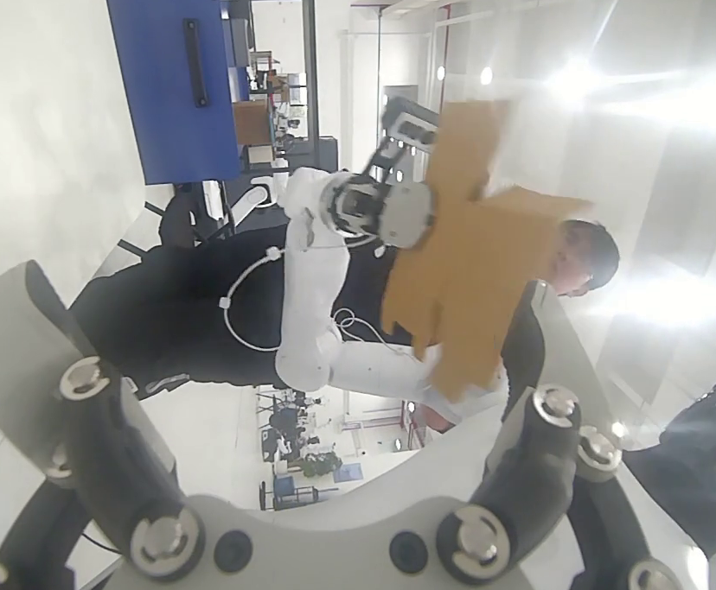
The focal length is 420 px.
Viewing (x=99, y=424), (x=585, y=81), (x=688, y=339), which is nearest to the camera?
(x=99, y=424)

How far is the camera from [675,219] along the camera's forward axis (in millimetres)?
4364

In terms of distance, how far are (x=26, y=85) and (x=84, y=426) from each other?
0.423 m

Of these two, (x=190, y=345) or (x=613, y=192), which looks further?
(x=613, y=192)

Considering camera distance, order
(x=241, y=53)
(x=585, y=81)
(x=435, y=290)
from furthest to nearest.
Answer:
(x=585, y=81) > (x=241, y=53) > (x=435, y=290)

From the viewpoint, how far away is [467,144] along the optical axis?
0.320 m

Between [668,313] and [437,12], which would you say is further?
[437,12]

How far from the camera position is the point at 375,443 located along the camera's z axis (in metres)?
7.140

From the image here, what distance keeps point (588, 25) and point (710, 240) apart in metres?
2.946

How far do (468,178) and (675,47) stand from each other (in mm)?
5483

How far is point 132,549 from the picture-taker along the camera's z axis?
2.19 inches

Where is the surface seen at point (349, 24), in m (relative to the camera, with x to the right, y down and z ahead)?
(-0.126, -4.712, 6.829)

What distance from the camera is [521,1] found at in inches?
225.92

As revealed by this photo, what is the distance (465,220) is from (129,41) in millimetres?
634

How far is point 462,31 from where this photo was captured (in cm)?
685.9

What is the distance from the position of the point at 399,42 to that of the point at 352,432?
22.642ft

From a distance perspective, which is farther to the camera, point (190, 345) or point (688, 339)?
point (688, 339)

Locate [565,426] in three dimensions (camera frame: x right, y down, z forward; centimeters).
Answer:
(3.9, 2.5, 8.1)

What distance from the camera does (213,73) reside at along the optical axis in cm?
66.5

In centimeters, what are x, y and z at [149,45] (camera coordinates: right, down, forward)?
(-33.8, -40.5, 60.9)

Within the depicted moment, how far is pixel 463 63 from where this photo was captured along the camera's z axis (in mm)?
6916

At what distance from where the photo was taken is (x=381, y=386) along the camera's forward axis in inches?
28.41
